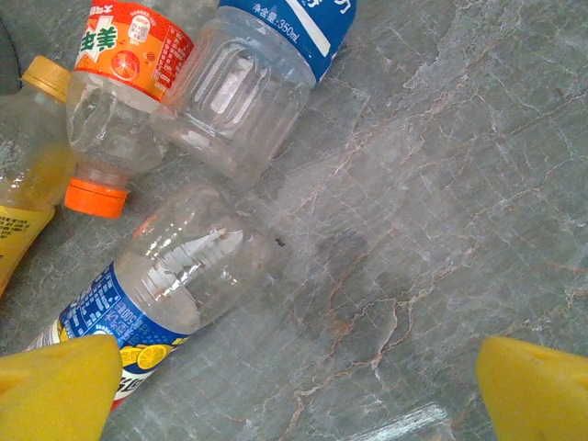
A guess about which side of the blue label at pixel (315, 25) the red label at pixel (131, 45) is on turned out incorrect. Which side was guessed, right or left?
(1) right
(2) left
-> (1) right
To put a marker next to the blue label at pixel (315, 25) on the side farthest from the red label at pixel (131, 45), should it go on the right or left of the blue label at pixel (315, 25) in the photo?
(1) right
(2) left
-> (1) right
